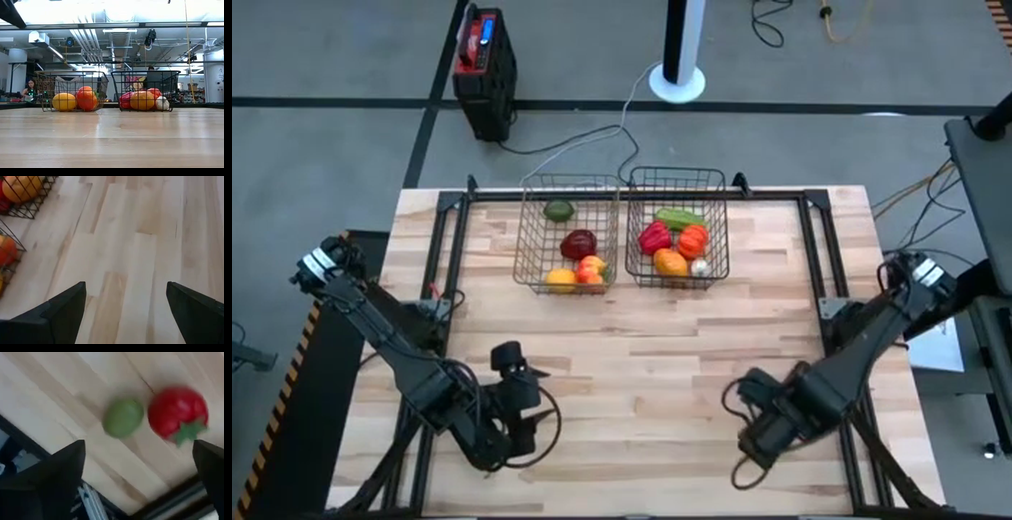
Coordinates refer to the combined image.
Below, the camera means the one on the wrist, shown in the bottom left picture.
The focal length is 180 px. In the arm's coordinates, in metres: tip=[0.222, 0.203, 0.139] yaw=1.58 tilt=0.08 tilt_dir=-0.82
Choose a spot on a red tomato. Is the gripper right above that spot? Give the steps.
Red tomato: pixel (177, 413)
Where the gripper would land: (142, 388)
Gap right in the image ≈ 0.039 m
Gap up in the image ≈ -0.014 m
Image right, in the arm's axes = (cos(yaw), sin(yaw)) = (cos(1.58), sin(1.58)) = (-0.009, 1.000)
Image up, in the arm's axes = (-sin(yaw), cos(yaw)) = (-1.000, -0.009)
Move = gap right * image right + gap up * image up = 0.039 * (-0.009, 1.000) + (-0.014) * (-1.000, -0.009) = (0.014, 0.039) m
Target = tip + move = (0.222, 0.203) + (0.014, 0.039) = (0.236, 0.242) m
Length of the move = sqrt(0.014^2 + 0.039^2) = 0.041 m
Lined up (within 0.02 m)? 0.041 >= 0.02, so no
